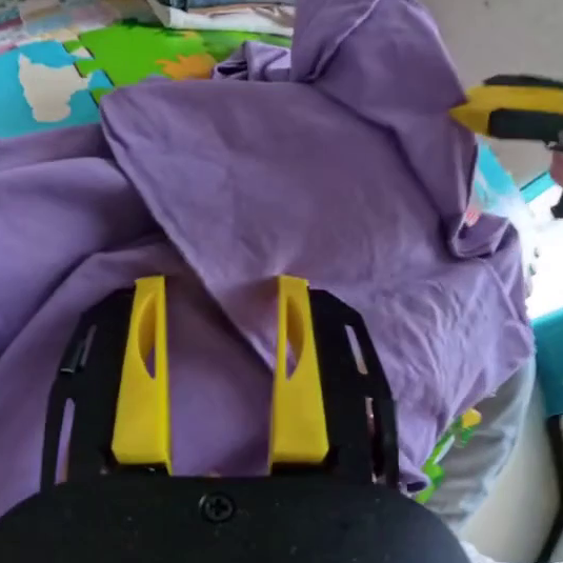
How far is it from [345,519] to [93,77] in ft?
1.597

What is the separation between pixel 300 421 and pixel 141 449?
0.127ft

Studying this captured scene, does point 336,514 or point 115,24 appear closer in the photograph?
point 336,514

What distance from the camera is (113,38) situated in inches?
13.44

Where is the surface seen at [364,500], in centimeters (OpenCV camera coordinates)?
(1.8, 4.3, 5.0)

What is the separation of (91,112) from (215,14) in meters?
0.361

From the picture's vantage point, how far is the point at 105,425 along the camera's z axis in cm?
6.0

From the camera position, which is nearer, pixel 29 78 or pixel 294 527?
pixel 294 527

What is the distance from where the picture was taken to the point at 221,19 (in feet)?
1.417

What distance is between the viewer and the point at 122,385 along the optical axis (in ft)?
0.227

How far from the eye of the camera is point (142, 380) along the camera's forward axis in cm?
7.2

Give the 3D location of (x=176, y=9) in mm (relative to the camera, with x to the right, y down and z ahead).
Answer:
(-165, -489, 374)

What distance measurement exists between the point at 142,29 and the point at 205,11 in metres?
0.127

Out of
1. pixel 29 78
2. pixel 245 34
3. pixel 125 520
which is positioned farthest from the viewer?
pixel 245 34

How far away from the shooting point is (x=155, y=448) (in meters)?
0.058

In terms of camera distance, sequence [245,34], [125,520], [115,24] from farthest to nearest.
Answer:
[245,34] > [115,24] > [125,520]

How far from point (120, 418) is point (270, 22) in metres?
0.716

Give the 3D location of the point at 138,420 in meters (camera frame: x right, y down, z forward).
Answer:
(-0.034, 0.035, 0.062)

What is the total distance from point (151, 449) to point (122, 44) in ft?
1.822

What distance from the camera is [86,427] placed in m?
0.058

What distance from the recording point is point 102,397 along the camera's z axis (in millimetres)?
66

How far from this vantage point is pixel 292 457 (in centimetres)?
6.3

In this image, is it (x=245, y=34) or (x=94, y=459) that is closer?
(x=94, y=459)
